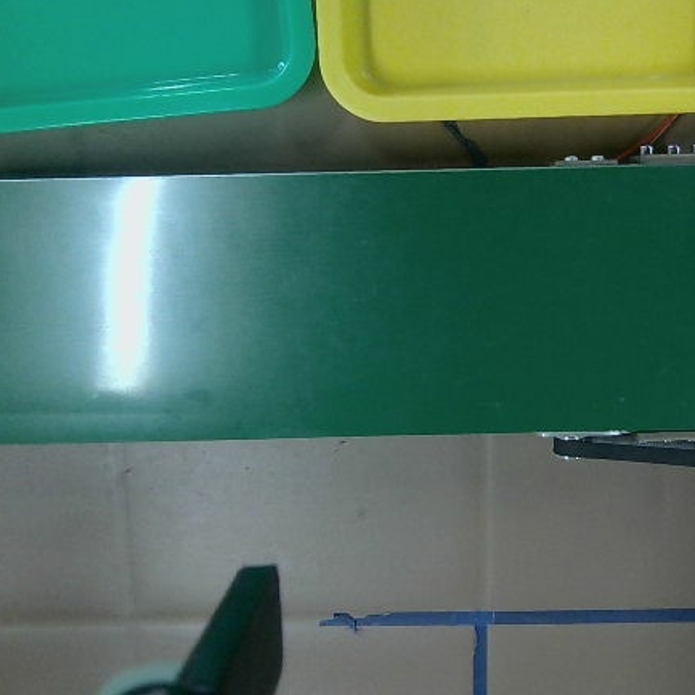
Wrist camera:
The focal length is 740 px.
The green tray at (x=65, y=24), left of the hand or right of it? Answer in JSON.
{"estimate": "left"}
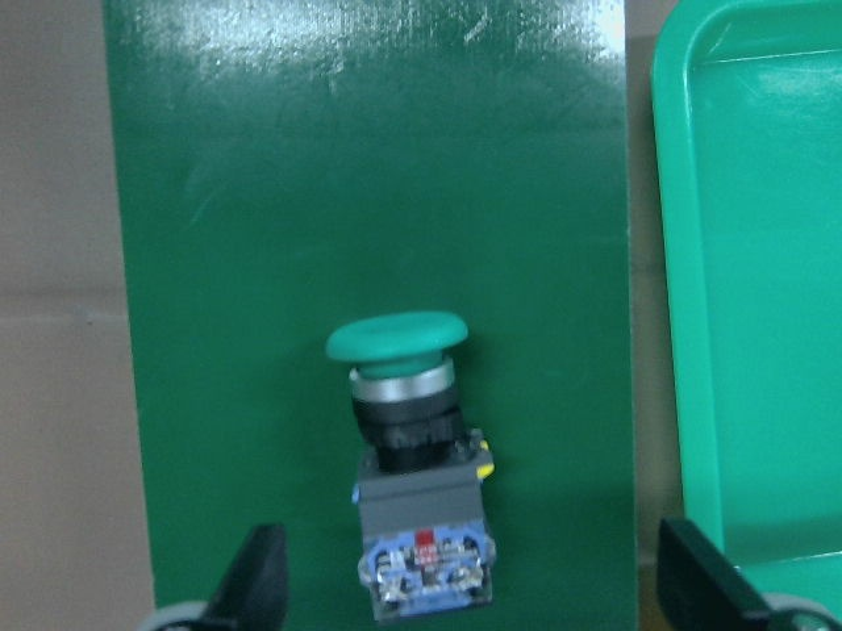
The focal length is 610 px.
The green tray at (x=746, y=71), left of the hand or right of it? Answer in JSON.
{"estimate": "right"}
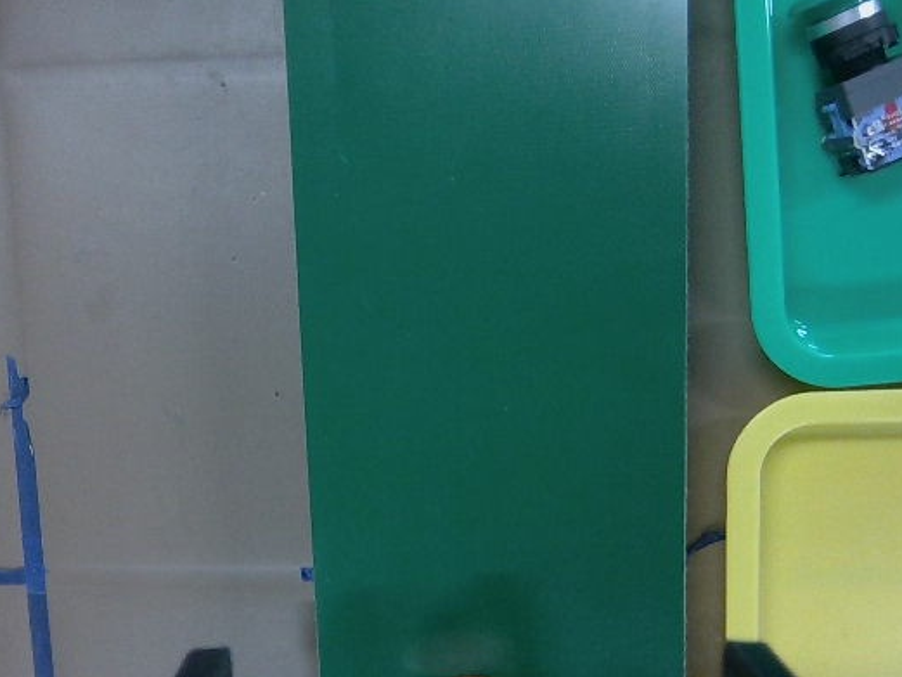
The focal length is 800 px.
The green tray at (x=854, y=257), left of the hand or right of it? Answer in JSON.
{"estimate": "right"}
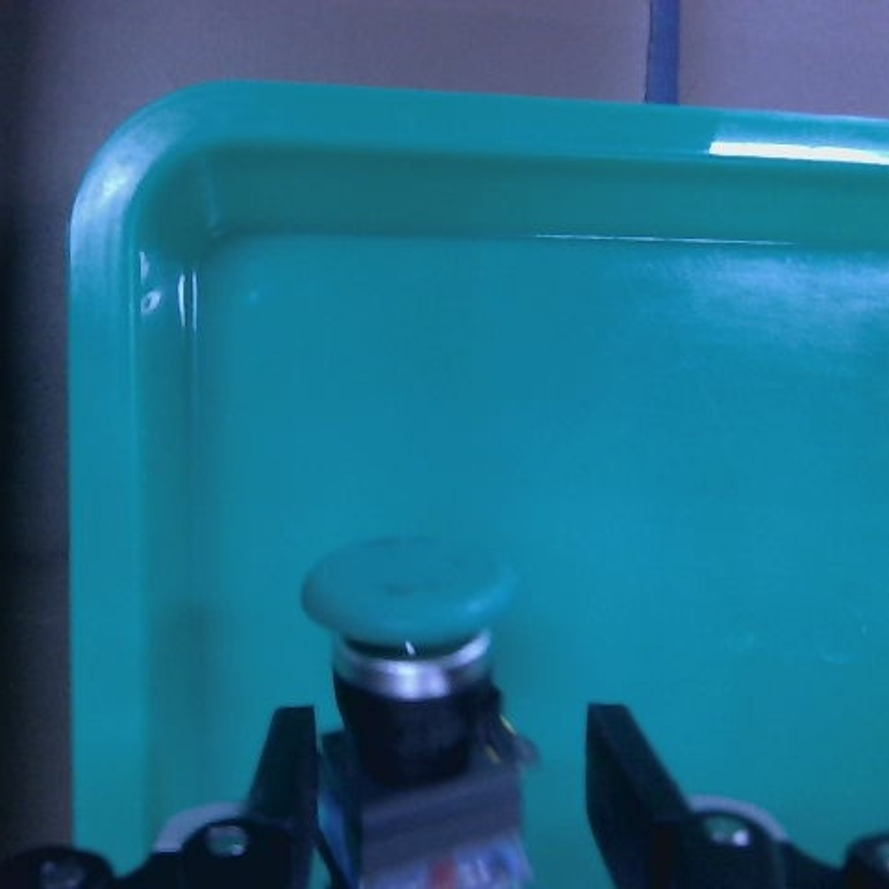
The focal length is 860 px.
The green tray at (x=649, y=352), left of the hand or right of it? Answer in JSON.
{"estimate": "right"}
